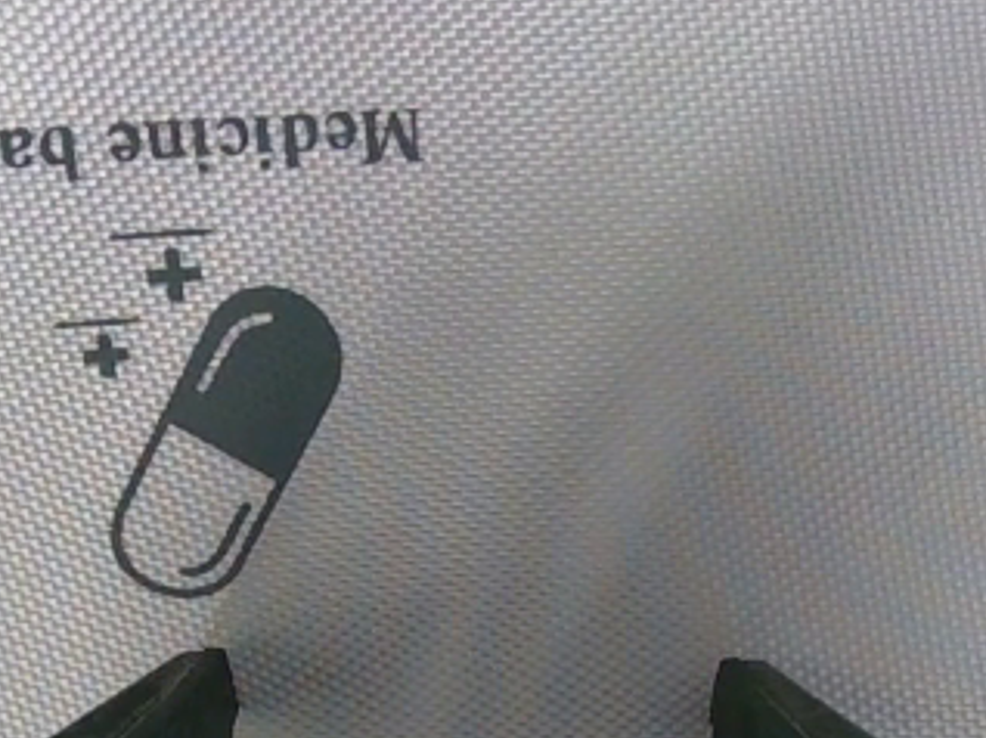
Prompt: is the pill logo thinner than 6.7 millimeters across
(yes/no)
Response: No

Prompt: What is the maximum extent of the pill logo? [mm] Reply in plain English.
Response: The span of the pill logo along its longest direction is 40 millimeters.

